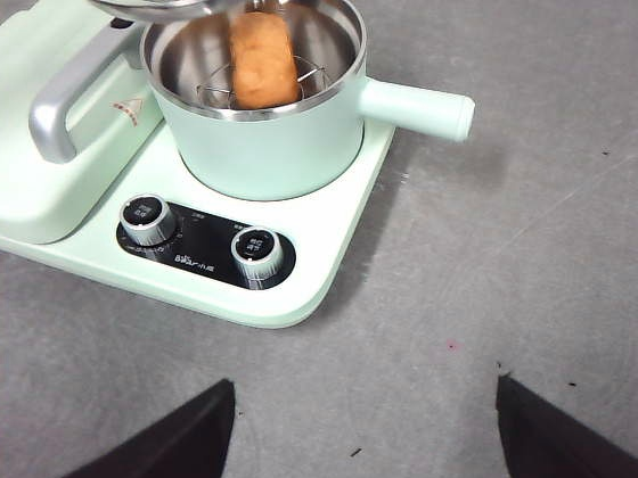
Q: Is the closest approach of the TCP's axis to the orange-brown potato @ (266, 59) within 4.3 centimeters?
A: No.
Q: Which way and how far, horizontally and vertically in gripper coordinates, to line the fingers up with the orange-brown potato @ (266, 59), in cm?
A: 6.8 centimeters to the left, then 8.0 centimeters up.
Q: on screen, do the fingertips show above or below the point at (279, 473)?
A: Above.
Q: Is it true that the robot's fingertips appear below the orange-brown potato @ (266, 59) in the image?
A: Yes.
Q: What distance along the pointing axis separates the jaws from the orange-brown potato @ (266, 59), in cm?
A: Around 27.8 centimeters.
